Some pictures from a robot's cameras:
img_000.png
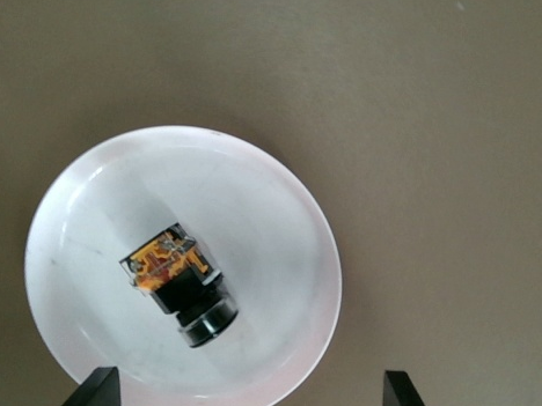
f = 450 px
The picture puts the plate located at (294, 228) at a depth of 26.5 cm.
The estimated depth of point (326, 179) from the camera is 26.5 cm.
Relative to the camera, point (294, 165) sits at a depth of 26.5 cm.
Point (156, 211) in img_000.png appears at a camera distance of 27.0 cm.
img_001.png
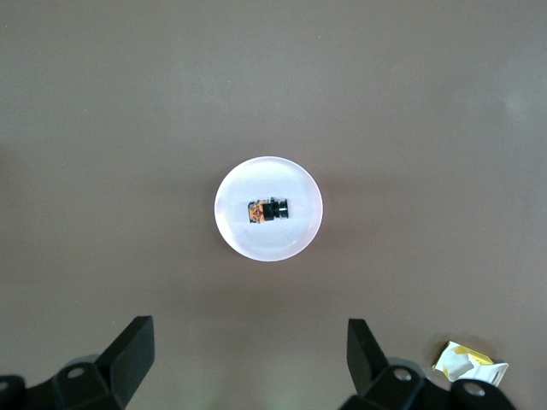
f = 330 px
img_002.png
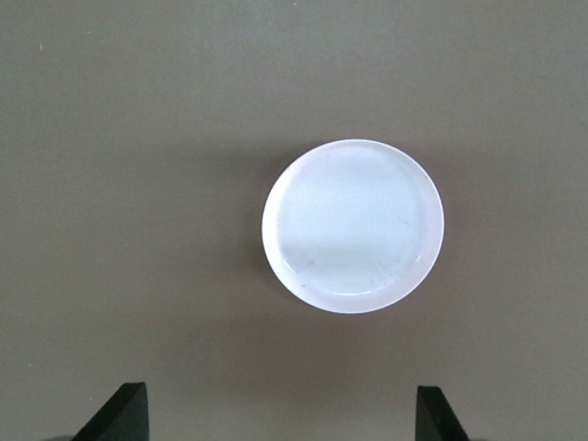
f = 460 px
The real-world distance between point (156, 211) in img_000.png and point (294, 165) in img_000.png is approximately 8.6 cm.
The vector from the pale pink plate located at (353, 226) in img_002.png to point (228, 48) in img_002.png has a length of 21.3 cm.
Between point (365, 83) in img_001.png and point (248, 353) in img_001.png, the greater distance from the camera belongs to point (248, 353) in img_001.png.
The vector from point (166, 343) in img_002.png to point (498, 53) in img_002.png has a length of 46.4 cm.
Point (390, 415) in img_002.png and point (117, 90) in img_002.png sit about 47.0 cm from each other.
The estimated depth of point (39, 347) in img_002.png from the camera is 52.8 cm.
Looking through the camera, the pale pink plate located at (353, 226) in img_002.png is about 47.7 cm away.
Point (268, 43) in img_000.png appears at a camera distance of 25.3 cm.
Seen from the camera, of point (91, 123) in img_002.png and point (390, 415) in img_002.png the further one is point (390, 415) in img_002.png.
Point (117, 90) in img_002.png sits 45.0 cm from the camera.
